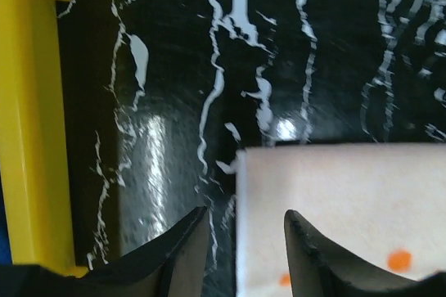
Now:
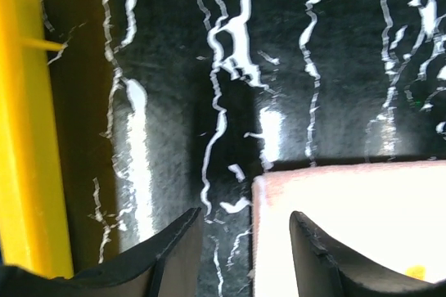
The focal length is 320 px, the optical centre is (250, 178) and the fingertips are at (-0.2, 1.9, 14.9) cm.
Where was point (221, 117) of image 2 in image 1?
[219, 75]
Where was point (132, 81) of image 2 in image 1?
[135, 37]
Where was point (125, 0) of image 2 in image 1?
out of view
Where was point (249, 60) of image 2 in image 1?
[247, 19]
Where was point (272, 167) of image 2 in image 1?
[268, 128]
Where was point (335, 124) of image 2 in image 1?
[332, 87]
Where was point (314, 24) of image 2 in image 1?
out of view
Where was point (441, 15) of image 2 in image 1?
out of view
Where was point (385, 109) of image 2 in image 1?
[383, 74]
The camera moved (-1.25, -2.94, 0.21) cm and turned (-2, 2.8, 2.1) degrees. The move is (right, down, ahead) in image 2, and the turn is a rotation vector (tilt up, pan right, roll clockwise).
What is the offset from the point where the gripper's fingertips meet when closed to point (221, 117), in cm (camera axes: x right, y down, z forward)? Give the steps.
Same point in image 1: (219, 75)
Lens distortion: small
Without the rotation = (219, 75) rotated by (2, -2.8, -2.1) degrees = (199, 63)
Disparity in y = 63 - 117 = -54 px
Pixels from centre = 63 - 178 = -115 px
Depth = (focal length * move down - pixels from centre * move ahead) / disparity = (320 * (-2.94) - (-115) * 0.21) / (-54) = (-940.8 - (-24.15)) / (-54) = -916.65 / (-54) = 17.0 cm
Right of the camera = (x - centre x) * depth / focal length = (221 - 250) * 17.0 / 320 = -1.5 cm
Down from the camera = (y - centre y) * depth / focal length = (117 - 178) * 17.0 / 320 = -3.2 cm
Offset = (right, down, depth) - fingertips = (-1.5, -3.2, 17.0) - (-0.2, 1.9, 14.9) = (-1.3, -5.1, 2.1) cm
If I closed now, would that point be between the fingertips? no
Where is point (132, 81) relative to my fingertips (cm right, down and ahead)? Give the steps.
Same point in image 1: (135, 37)
Lens distortion: small
Without the rotation = (135, 37) rotated by (2, -2.8, -2.1) degrees = (109, 25)
Disparity in y = 25 - 81 = -56 px
Pixels from centre = 25 - 178 = -153 px
Depth = (focal length * move down - pixels from centre * move ahead) / disparity = (320 * (-2.94) - (-153) * 0.21) / (-56) = (-940.8 - (-32.13)) / (-56) = -908.67 / (-56) = 16.2 cm
Right of the camera = (x - centre x) * depth / focal length = (132 - 250) * 16.2 / 320 = -6.0 cm
Down from the camera = (y - centre y) * depth / focal length = (81 - 178) * 16.2 / 320 = -4.9 cm
Offset = (right, down, depth) - fingertips = (-6.0, -4.9, 16.2) - (-0.2, 1.9, 14.9) = (-5.8, -6.8, 1.3) cm
If I closed now, would that point be between the fingertips? no
